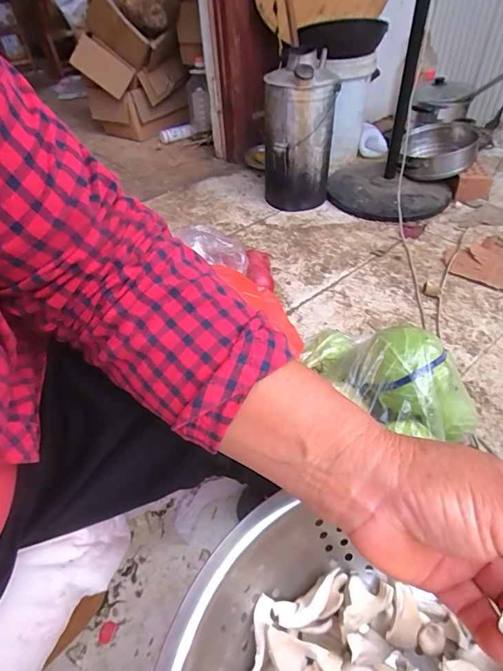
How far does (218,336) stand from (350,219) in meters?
1.15

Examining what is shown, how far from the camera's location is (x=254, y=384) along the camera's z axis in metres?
0.23

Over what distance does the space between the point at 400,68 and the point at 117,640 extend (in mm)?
1757

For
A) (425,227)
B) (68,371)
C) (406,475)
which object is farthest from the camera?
(425,227)

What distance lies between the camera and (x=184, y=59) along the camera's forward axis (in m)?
1.56

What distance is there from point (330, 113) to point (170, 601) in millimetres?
1187

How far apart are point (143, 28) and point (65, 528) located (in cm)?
160.1

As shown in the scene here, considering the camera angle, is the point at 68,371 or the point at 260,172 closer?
the point at 68,371

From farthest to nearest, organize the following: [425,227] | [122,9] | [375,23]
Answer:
1. [122,9]
2. [425,227]
3. [375,23]

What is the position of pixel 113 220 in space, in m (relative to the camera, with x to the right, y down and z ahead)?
(-0.082, -0.068, 0.242)

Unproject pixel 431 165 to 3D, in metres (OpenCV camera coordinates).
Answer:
(0.555, -0.525, 1.260)

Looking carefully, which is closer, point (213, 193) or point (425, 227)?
point (425, 227)

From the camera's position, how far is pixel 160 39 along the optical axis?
4.810ft

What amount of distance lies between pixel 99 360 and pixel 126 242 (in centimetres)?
8.0

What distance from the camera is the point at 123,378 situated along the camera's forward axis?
267 mm

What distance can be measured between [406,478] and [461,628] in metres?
0.25

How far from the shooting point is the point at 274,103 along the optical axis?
3.670 feet

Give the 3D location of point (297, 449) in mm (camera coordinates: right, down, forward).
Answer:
(25, 61, 217)

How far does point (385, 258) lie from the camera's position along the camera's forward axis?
1.14 m

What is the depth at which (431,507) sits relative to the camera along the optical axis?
0.18 metres

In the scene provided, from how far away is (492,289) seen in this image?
1018 mm

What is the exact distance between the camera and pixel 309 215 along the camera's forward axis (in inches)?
51.41

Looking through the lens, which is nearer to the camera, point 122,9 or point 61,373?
point 61,373
